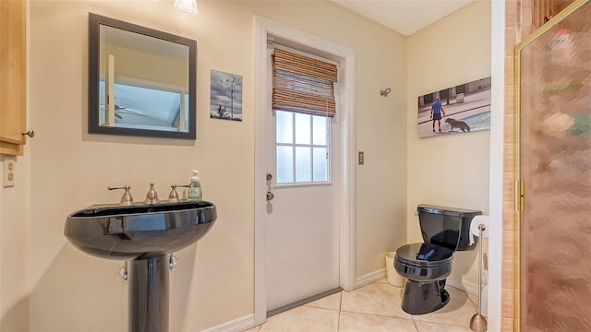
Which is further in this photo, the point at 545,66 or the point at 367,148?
the point at 367,148

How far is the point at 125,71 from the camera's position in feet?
4.28

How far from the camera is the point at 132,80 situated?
52.0 inches

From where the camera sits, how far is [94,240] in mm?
910

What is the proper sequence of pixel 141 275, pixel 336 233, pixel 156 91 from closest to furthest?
pixel 141 275 < pixel 156 91 < pixel 336 233

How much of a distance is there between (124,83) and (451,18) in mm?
2576

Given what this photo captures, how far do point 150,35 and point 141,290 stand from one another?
1.27 metres

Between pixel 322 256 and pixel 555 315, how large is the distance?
4.54 feet

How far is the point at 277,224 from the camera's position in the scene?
194cm

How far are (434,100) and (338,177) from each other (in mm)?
1135

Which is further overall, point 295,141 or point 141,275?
point 295,141

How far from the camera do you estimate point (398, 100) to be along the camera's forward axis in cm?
255

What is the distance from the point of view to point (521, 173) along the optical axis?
4.44ft

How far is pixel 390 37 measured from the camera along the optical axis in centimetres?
249

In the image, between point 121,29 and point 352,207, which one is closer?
point 121,29

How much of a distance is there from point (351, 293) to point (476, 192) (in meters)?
1.31

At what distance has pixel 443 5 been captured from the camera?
2.16m

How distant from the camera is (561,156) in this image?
1201 mm

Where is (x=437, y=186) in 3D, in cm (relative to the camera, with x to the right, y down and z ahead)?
(129, 19, 236)

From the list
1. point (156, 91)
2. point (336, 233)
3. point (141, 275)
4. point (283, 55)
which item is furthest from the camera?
point (336, 233)

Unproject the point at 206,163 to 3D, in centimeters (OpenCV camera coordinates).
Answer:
(-53, -1, 154)

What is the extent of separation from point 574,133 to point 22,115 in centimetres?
238

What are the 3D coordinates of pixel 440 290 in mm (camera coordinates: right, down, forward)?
(1084, 938, 1942)
